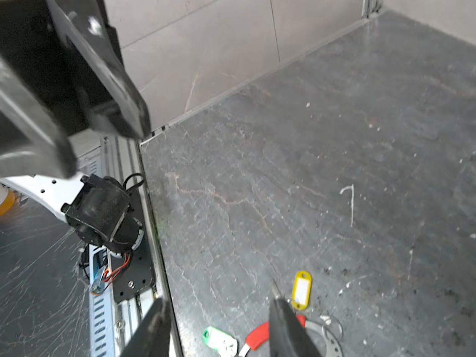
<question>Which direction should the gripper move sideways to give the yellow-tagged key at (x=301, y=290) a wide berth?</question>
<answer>Left.</answer>
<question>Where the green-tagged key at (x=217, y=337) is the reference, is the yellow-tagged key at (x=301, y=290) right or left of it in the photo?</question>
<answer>Right.</answer>
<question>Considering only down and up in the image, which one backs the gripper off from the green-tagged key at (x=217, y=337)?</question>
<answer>Up.</answer>
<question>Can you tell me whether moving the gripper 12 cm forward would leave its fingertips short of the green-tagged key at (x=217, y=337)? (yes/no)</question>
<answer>Yes.</answer>
